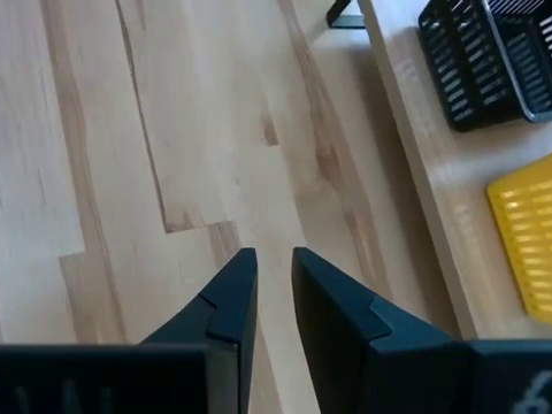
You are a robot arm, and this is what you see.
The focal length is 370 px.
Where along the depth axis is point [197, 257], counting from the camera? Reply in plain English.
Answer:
Along the camera's viewing axis, point [197, 257] is 22.5 cm out.
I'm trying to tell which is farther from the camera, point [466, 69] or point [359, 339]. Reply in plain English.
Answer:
Comparing how far point [466, 69] and point [359, 339] are from the camera, the farther is point [466, 69].
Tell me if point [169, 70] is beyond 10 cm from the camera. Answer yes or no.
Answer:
Yes.
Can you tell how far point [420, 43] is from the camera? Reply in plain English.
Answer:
Looking through the camera, point [420, 43] is about 27.3 cm away.
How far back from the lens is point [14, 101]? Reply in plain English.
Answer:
Relative to the camera, point [14, 101] sits at a depth of 20.2 cm.
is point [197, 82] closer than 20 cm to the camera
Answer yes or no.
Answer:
No.
